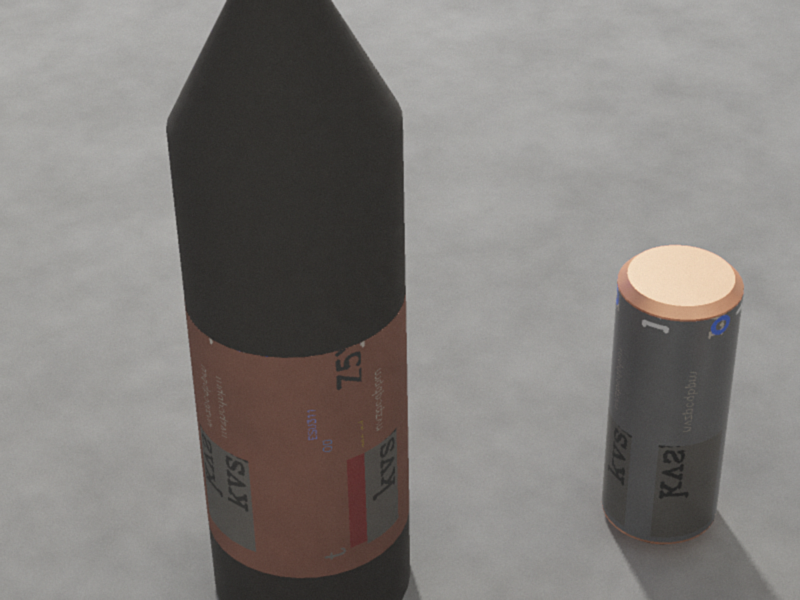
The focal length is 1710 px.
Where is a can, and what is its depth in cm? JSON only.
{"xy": [670, 392], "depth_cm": 72.5}
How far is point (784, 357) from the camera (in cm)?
89.4
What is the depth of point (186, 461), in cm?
83.3
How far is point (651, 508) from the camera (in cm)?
76.4
